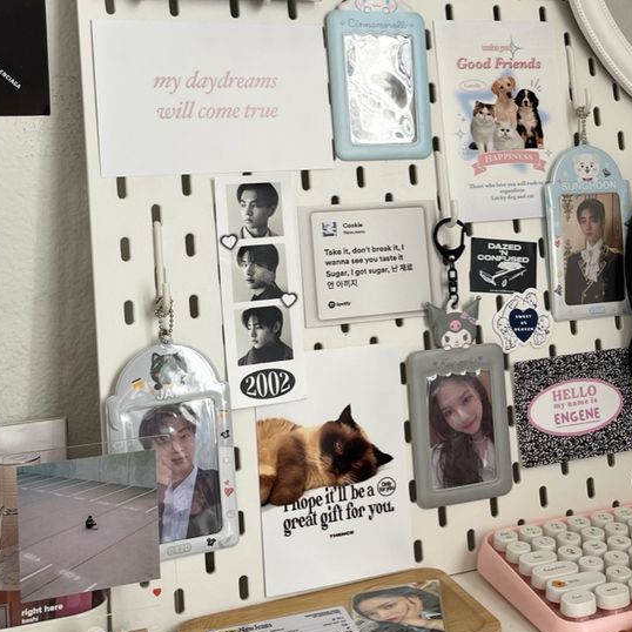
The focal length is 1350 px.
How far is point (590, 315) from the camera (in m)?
0.950
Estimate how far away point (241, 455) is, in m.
0.851
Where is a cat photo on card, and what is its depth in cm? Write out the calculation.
Location: (336, 472)
Edge pixels: (317, 585), (355, 348)
Size in the image = √((355 - 317)² + (585 - 348)²) = 240 px
True size ≈ 15.5 cm
Depth = focal length × true size / size in the image = 1350 × 15.5 / 240 = 87.2 cm
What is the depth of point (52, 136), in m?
0.873
